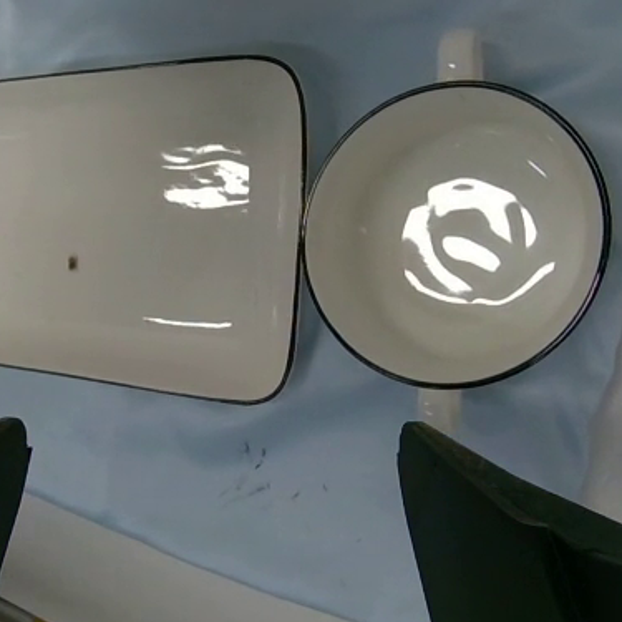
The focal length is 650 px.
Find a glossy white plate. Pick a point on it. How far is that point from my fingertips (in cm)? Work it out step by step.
Where the fingertips would meet: pixel (209, 434), depth ≈ 14.9 cm
Glossy white plate: pixel (105, 218), depth ≈ 34.2 cm
Ahead = object depth - fingertip depth = 34.2 - 14.9 = 19.3 cm
Right of the fingertips ≈ -6.2 cm
Down from the fingertips ≈ -8.8 cm
Straight-line distance = √(ahead² + right² + down²) = √(19.3² + (-6.2)² + (-8.8)²) = 22.1 cm
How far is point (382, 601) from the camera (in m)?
0.304
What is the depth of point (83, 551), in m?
0.394
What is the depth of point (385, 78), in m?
0.272
